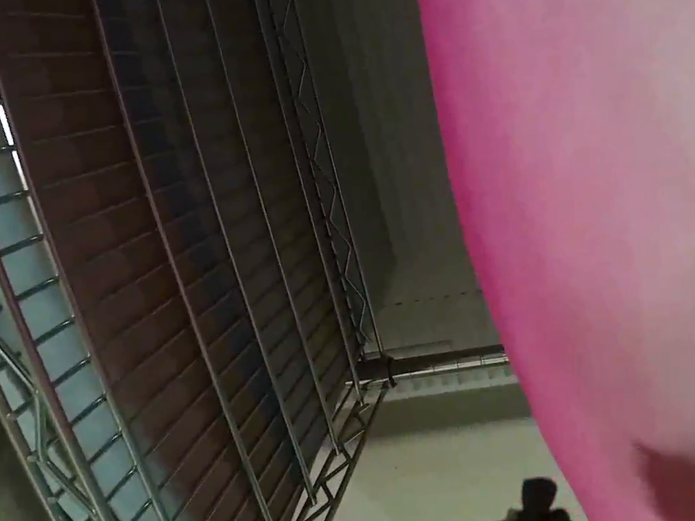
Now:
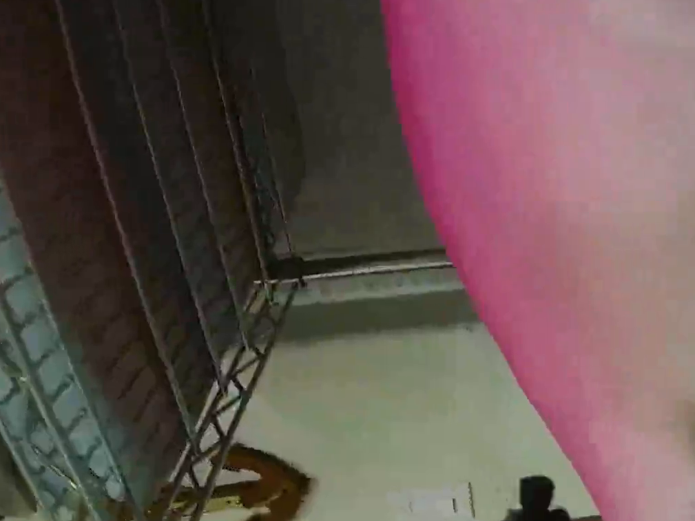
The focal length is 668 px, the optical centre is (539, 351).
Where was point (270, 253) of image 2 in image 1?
[360, 353]
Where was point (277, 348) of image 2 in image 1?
[367, 448]
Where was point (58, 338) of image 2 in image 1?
[136, 464]
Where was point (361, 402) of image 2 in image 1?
[455, 497]
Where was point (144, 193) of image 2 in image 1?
[227, 309]
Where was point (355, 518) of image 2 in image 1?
out of view
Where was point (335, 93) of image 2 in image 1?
[420, 193]
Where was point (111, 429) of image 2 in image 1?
out of view
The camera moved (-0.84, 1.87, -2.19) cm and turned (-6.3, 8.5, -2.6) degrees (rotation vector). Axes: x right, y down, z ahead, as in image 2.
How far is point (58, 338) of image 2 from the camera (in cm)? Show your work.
Match in image 1: (136, 464)
Lens distortion: too large to triangulate
Depth by eye: about 30.6 cm
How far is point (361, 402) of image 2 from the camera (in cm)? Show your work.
Match in image 1: (455, 497)
Lens distortion: small
Corrected for the turn = (455, 497) rotated by (6.3, -8.5, 2.6) degrees = (349, 418)
Disparity in y = 418 - 402 = 16 px
Pixels from centre = 418 - 351 = 67 px
Depth = (focal length * move down - pixels from centre * move ahead) / disparity = (668 * 1.87 - 67 * (-2.19)) / 16 = (1249.16 - (-146.73)) / 16 = 1395.89 / 16 = 87.2 cm
